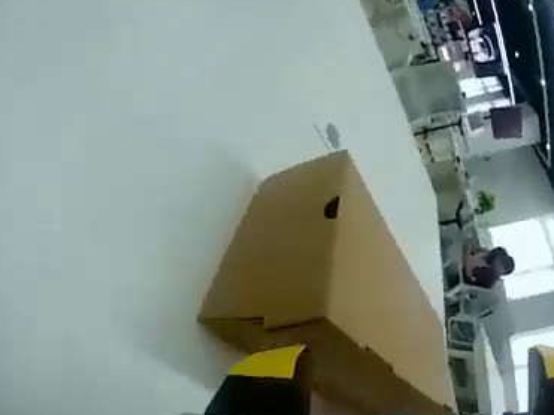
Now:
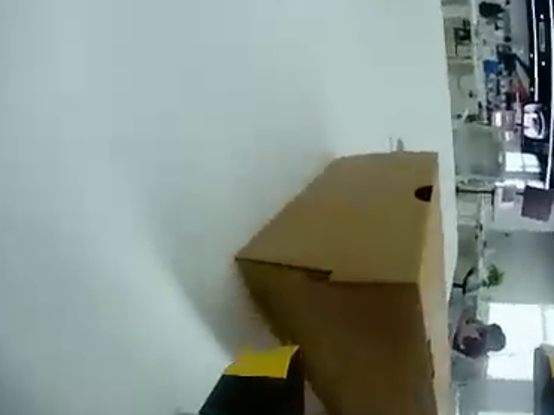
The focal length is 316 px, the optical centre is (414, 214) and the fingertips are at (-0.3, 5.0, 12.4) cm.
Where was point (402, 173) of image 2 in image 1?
[310, 191]
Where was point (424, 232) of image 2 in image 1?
[334, 254]
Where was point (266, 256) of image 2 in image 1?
[215, 313]
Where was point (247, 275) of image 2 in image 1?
[212, 327]
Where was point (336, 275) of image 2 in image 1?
[267, 321]
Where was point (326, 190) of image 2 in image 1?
[250, 230]
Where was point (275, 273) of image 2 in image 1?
[230, 323]
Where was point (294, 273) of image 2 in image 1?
[243, 322]
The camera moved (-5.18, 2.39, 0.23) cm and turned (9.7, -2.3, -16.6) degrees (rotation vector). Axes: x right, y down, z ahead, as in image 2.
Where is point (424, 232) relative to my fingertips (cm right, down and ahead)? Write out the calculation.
Same point in image 1: (334, 254)
Lens distortion: small
With the camera's turn undone = (334, 254) rotated by (-9.7, 2.3, 16.6) degrees = (329, 285)
Shift in x = 329 - 424 = -95 px
Pixels from centre = 329 - 414 = -85 px
Depth = (focal length * move right - pixels from centre * move ahead) / shift = (316 * (-5.18) - (-85) * 0.23) / (-95) = (-1636.88 - (-19.55)) / (-95) = -1617.33 / (-95) = 17.0 cm
Right of the camera = (x - centre x) * depth / focal length = (424 - 414) * 17.0 / 316 = 0.5 cm
Down from the camera = (y - centre y) * depth / focal length = (232 - 214) * 17.0 / 316 = 1.0 cm
Offset = (right, down, depth) - fingertips = (0.5, 1.0, 17.0) - (-0.3, 5.0, 12.4) = (0.8, -4.0, 4.6) cm
Between the fingers? no
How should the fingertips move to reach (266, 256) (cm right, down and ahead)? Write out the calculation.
Same point in image 1: (215, 313)
Lens distortion: too large to triangulate
Depth by eye ≈ 16.1 cm
Right of the camera ≈ -8.2 cm
Down from the camera ≈ 2.3 cm
Offset = (right, down, depth) - fingertips = (-8.2, 2.3, 16.1) - (-0.3, 5.0, 12.4) = (-7.9, -2.7, 3.7) cm
Between the fingers? no
